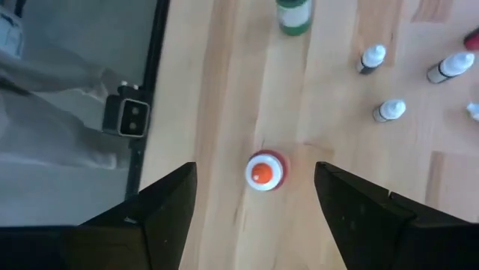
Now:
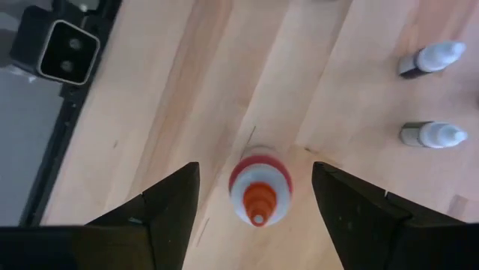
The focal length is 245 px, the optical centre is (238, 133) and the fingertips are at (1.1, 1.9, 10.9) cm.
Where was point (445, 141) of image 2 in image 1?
[394, 113]
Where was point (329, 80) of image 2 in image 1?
[310, 89]
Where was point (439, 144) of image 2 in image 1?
[393, 116]
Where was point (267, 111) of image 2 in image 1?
[270, 122]
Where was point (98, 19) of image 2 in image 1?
[144, 92]
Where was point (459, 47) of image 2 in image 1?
[380, 48]
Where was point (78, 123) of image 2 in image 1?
[143, 164]
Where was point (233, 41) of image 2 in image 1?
[236, 80]
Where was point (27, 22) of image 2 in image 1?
[108, 105]
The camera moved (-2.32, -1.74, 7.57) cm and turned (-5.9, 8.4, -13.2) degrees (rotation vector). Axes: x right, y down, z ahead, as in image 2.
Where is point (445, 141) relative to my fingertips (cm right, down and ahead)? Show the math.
Match in image 1: (394, 113)
Lens distortion: small
With the camera's turn undone = (394, 113) rotated by (5.9, -8.4, 13.2) degrees = (352, 120)
Parallax in x = 352 - 445 = -93 px
Pixels from centre = 352 - 238 = 114 px
Depth = (focal length * move right - pixels from centre * move ahead) / parallax = (245 * (-2.32) - 114 * 7.57) / (-93) = (-568.4 - 862.98) / (-93) = -1431.38 / (-93) = 15.4 cm
Right of the camera: about 13.2 cm
Down from the camera: about 0.5 cm
Offset = (right, down, depth) - fingertips = (13.2, 0.5, 15.4) - (1.1, 1.9, 10.9) = (12.1, -1.4, 4.5) cm
Would closing now pinch that exact spot? no
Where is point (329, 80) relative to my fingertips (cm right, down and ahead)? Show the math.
Match in image 1: (310, 89)
Lens distortion: small
With the camera's turn undone = (310, 89) rotated by (5.9, -8.4, 13.2) degrees = (284, 78)
Parallax in x = 284 - 329 = -45 px
Pixels from centre = 284 - 238 = 46 px
Depth = (focal length * move right - pixels from centre * move ahead) / parallax = (245 * (-2.32) - 46 * 7.57) / (-45) = (-568.4 - 348.22) / (-45) = -916.62 / (-45) = 20.4 cm
Right of the camera = (x - centre x) * depth / focal length = (329 - 238) * 20.4 / 245 = 7.6 cm
Down from the camera = (y - centre y) * depth / focal length = (80 - 133) * 20.4 / 245 = -4.4 cm
Offset = (right, down, depth) - fingertips = (7.6, -4.4, 20.4) - (1.1, 1.9, 10.9) = (6.5, -6.3, 9.5) cm
Would closing now pinch that exact spot? no
